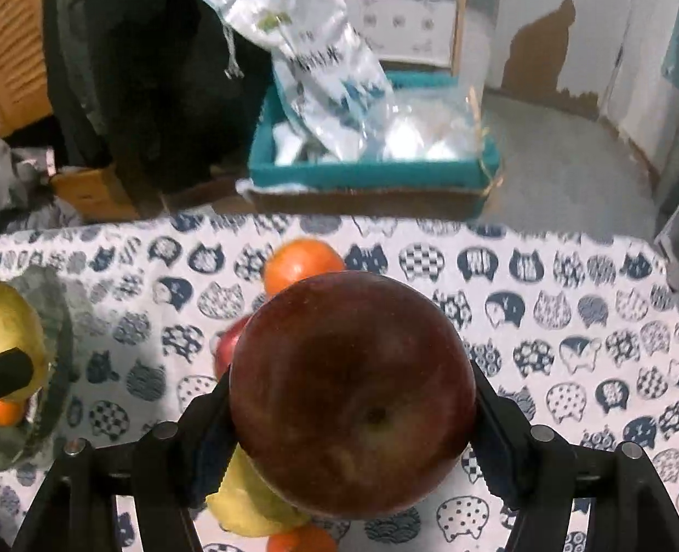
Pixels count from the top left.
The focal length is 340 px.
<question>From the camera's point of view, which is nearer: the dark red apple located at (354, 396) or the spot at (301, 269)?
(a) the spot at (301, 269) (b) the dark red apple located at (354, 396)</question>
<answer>b</answer>
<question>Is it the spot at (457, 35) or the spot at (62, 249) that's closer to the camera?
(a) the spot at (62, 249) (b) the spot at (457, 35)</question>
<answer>a</answer>
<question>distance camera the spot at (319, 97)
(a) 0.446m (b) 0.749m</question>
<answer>a</answer>
